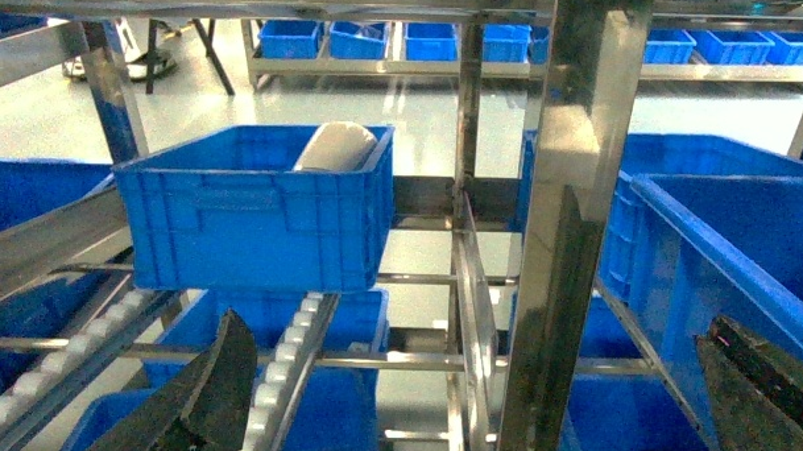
Work out how far the gripper fingertips are from the large blue crate at pixel (x=754, y=280). Measure in meters.
0.344
